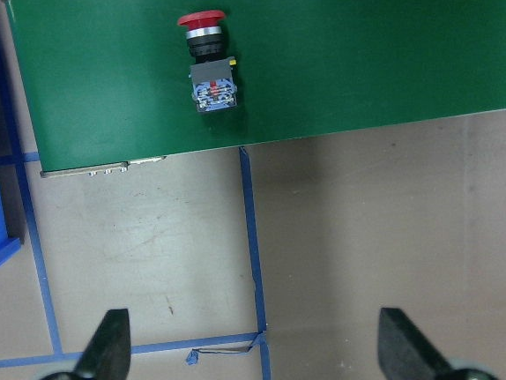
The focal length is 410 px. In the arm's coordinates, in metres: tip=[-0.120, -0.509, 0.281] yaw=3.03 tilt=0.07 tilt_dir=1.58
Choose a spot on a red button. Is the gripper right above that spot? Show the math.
Red button: at (205, 67)
Going straight down, the gripper lands at: (235, 178)
Error right in the picture ~ -0.026 m
Error up in the picture ~ 0.110 m
Picture right, in the arm's axes = (cos(yaw), sin(yaw)) = (cos(3.03), sin(3.03)) = (-0.994, 0.111)
Picture up, in the arm's axes = (-sin(yaw), cos(yaw)) = (-0.111, -0.994)
Move = error right * picture right + error up * picture up = -0.026 * (-0.994, 0.111) + 0.110 * (-0.111, -0.994) = (0.014, -0.112) m
Target = tip + move = (-0.120, -0.509) + (0.014, -0.112) = (-0.106, -0.621) m
Distance to move = sqrt(0.014**2 + (-0.112)**2) = 0.113 m
Lined up (within 0.02 m)? 0.113 >= 0.02, so no
